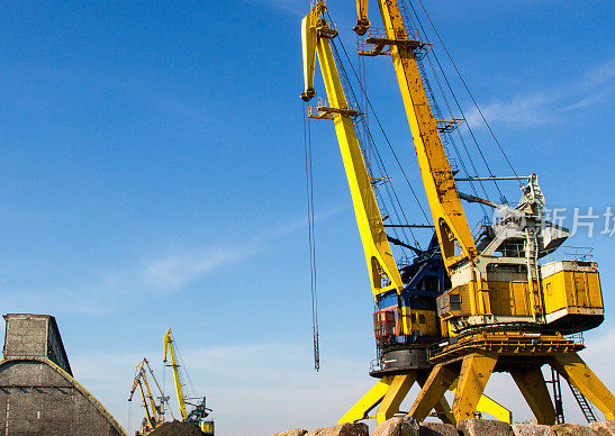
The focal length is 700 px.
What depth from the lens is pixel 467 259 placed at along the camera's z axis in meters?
32.1

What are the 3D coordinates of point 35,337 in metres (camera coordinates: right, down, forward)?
(-22.38, 9.85, 56.66)

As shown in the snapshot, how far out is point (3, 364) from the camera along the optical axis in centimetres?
5422

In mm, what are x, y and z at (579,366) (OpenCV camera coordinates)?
(12126, 6641, 31225)

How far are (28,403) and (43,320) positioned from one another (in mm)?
7019

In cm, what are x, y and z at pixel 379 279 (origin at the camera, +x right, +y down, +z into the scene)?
(404, 344, 3908)

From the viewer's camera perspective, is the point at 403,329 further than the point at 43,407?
No

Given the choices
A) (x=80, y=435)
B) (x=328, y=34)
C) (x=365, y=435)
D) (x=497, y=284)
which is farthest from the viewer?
(x=80, y=435)

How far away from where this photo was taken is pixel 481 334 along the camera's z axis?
1201 inches

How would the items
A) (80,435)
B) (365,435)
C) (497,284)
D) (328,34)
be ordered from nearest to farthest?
(365,435), (497,284), (328,34), (80,435)

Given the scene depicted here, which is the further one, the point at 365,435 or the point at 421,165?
the point at 421,165

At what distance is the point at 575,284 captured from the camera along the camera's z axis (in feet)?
98.9

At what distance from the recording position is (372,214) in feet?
131

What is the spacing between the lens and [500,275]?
105 ft

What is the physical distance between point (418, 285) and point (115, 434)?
30.9m

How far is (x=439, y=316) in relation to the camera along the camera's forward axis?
115 feet

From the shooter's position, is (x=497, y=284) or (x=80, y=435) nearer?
(x=497, y=284)

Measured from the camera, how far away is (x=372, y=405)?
1506 inches

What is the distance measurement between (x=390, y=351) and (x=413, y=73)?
14.3 metres

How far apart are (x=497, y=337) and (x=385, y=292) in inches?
345

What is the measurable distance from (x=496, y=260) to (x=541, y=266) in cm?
205

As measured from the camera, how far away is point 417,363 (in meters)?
35.3

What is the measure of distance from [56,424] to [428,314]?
3306 cm
